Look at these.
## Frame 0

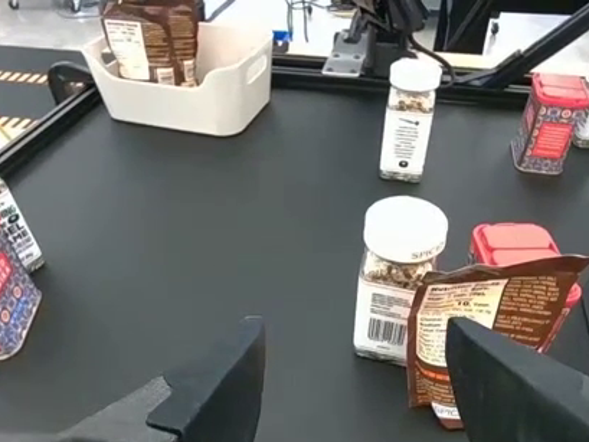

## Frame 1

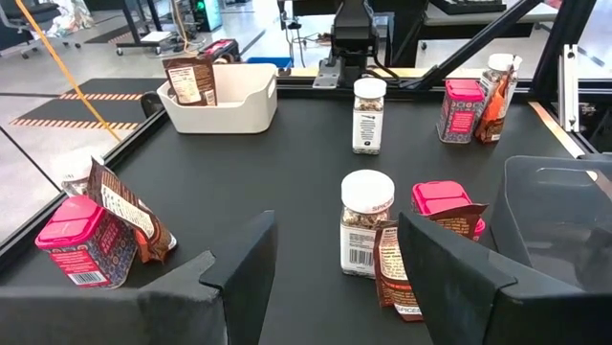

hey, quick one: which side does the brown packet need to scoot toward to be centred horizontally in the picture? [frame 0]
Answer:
left
